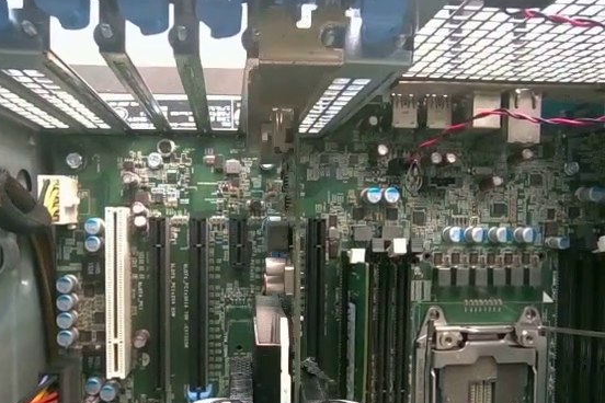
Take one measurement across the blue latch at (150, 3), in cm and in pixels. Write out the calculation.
True size ≈ 1.2 cm
Edge pixels: (120, 3), (168, 3)
Size in pixels = 168 - 120 = 48 px
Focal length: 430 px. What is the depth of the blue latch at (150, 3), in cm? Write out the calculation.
Depth = focal length × true size / size in pixels = 430 × 1.2 / 48 = 10.8 cm
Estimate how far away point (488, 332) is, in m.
0.234
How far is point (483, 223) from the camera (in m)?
0.237
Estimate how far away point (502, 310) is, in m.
0.239
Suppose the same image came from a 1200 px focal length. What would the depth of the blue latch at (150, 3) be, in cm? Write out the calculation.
Depth = focal length × true size / size in pixels = 1200 × 1.2 / 48 = 30.0 cm
